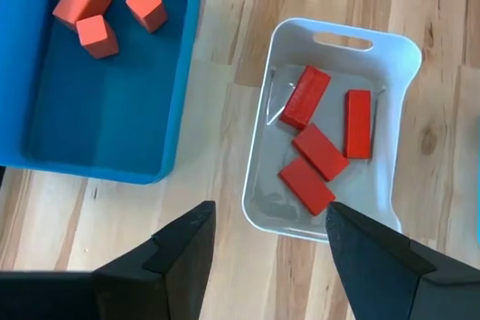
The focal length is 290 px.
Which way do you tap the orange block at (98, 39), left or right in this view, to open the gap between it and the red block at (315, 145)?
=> left
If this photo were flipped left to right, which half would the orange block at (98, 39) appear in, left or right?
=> right
